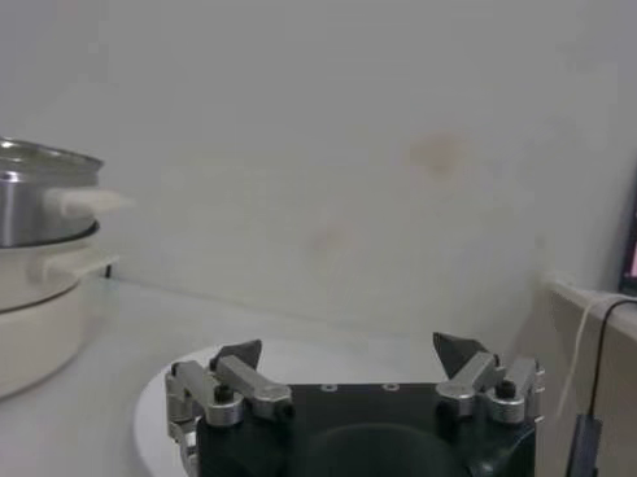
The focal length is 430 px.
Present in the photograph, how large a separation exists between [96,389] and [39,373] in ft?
0.179

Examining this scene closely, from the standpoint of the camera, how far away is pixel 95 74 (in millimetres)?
727

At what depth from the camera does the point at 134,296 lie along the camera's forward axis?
69.7 centimetres

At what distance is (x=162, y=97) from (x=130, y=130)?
79mm

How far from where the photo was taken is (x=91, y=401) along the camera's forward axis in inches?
16.59

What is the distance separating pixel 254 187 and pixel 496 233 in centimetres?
41.7

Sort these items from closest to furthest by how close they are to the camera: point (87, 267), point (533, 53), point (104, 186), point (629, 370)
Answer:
point (87, 267) < point (629, 370) < point (533, 53) < point (104, 186)

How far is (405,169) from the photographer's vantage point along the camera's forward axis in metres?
0.711

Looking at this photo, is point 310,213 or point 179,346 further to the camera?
point 310,213

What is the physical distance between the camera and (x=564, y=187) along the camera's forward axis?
2.304 ft

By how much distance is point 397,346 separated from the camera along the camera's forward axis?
2.299 ft

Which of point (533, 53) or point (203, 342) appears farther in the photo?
point (533, 53)

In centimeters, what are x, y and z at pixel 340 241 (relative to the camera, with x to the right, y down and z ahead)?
(3.8, 0.6, 73.3)

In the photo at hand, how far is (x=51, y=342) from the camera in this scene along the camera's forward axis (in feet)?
1.387

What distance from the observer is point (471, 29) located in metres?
0.676

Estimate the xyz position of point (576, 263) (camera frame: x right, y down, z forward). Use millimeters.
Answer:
(445, 44, 719)

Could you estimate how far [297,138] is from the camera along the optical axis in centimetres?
71.3

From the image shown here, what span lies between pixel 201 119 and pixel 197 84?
0.186ft

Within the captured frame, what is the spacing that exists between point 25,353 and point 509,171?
698mm

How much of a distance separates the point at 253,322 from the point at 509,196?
0.471 m

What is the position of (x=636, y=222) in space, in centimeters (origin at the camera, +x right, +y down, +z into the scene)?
(51.7, -2.6, 67.5)

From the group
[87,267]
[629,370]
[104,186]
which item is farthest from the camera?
[104,186]
